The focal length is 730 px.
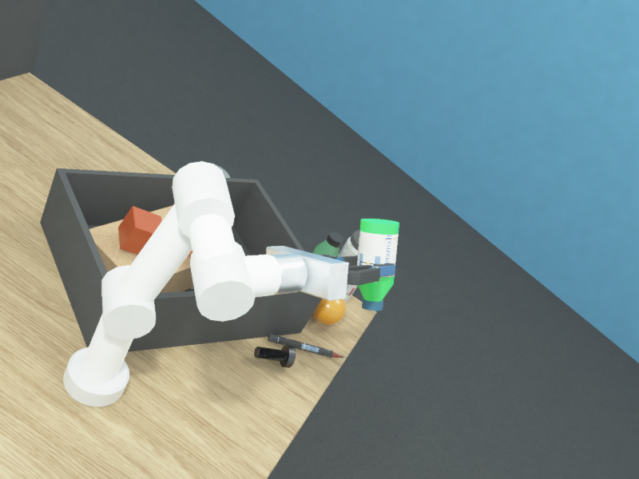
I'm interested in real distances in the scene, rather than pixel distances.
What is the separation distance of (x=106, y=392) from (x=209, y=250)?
12.45 inches

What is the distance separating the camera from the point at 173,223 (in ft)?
2.915

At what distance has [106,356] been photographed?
100.1 cm

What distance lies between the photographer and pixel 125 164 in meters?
1.512

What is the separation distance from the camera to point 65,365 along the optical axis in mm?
1071

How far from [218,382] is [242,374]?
0.052 metres

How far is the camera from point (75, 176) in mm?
1225

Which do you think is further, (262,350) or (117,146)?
(117,146)

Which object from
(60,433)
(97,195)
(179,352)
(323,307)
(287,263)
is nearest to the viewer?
(287,263)

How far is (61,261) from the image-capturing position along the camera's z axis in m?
1.195

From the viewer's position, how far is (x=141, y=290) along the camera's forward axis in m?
0.935

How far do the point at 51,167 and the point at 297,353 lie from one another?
58.8 centimetres

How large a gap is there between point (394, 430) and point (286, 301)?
1394 millimetres

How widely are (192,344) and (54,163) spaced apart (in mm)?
482

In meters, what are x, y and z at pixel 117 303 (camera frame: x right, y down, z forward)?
(-0.256, 0.082, 0.932)

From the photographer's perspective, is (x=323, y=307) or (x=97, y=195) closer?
(x=97, y=195)

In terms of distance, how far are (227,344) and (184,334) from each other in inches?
3.79

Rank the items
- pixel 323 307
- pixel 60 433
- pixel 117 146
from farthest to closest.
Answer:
1. pixel 117 146
2. pixel 323 307
3. pixel 60 433

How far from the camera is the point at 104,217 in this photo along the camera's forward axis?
1322mm

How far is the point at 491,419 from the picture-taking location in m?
2.782

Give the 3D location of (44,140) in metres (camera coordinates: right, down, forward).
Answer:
(-0.544, -0.195, 1.452)

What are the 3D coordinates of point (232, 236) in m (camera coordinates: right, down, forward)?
(-0.104, -0.003, 0.874)

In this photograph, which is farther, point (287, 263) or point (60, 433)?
point (60, 433)
